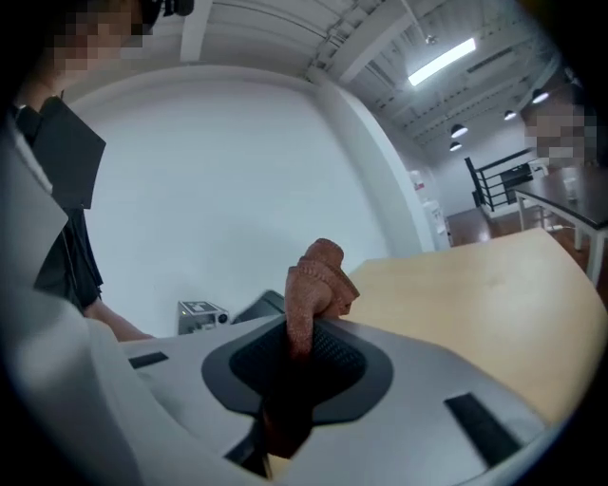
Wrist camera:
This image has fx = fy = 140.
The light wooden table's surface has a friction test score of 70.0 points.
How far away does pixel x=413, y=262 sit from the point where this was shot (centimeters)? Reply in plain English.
58.7 cm, roughly.

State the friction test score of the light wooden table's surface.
70.0 points

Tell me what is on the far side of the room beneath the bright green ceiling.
The ceiling is white, not green; a dark table and black railing are there.

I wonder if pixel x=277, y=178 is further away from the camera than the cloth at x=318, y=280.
Yep.

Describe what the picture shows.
A fisheye view of a white-walled room shows a gripper in front of a reddish-brown object, with a light wooden table, a person at the left and hanging lamps in the background.

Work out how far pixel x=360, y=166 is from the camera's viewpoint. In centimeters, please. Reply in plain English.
I'd say 121.5 cm.

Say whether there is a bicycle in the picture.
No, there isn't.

